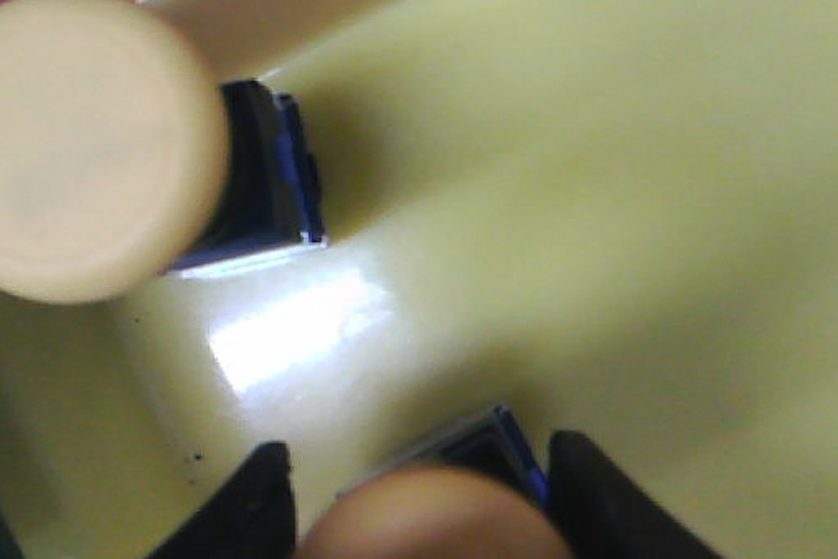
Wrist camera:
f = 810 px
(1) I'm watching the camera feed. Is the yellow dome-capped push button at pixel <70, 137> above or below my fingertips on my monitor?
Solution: Above.
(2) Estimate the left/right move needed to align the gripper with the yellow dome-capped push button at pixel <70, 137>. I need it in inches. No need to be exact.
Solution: Left 2 in.
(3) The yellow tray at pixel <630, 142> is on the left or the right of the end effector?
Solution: Right.
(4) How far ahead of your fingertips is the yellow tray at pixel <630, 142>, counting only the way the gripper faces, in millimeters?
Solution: Roughly 73 mm.
